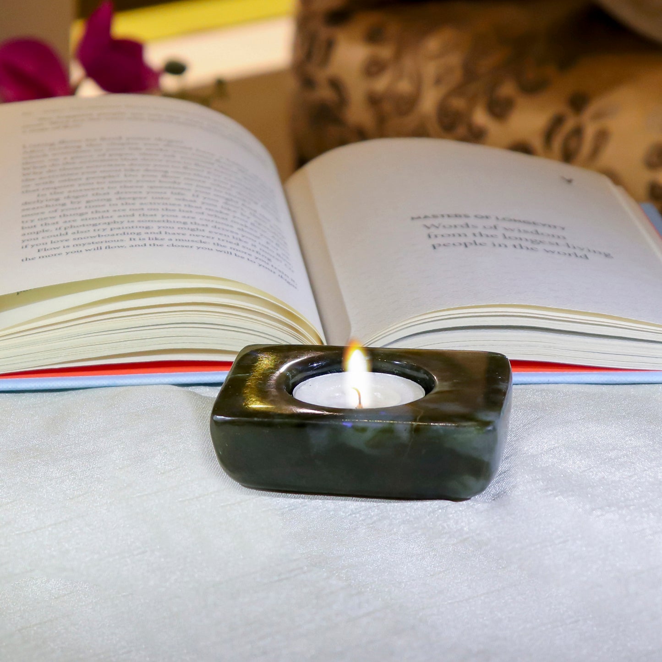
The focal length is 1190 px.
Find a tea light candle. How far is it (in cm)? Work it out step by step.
Pixel: (358, 386)
Edges: (296, 386), (424, 390)
Span in pixels = sqrt((424 - 296)**2 + (390 - 386)**2) = 128 px
Physical span ~ 3.8 cm
Distance from the camera = focal length * physical span / span in pixels = 1190 * 3.8 / 128 = 35.3 cm
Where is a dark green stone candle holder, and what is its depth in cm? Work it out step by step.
Pixel: (364, 437)
Edges: (211, 424), (505, 424)
Span in pixels = 505 - 211 = 294 px
Physical span ~ 8.1 cm
Distance from the camera = focal length * physical span / span in pixels = 1190 * 8.1 / 294 = 32.8 cm
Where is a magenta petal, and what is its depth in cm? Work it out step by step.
Pixel: (123, 68)
Edges: (93, 62), (158, 77)
Span in pixels = sqrt((158 - 93)**2 + (77 - 62)**2) = 67 px
Physical span ~ 3.3 cm
Distance from the camera = focal length * physical span / span in pixels = 1190 * 3.3 / 67 = 58.6 cm
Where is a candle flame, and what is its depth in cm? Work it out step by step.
Pixel: (357, 372)
Edges: (352, 340), (362, 408)
Span in pixels = sqrt((362 - 352)**2 + (408 - 340)**2) = 69 px
Physical span ~ 2.0 cm
Distance from the camera = focal length * physical span / span in pixels = 1190 * 2.0 / 69 = 34.5 cm
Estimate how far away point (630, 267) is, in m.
0.458
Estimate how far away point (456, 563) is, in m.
0.332
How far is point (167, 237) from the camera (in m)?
0.429
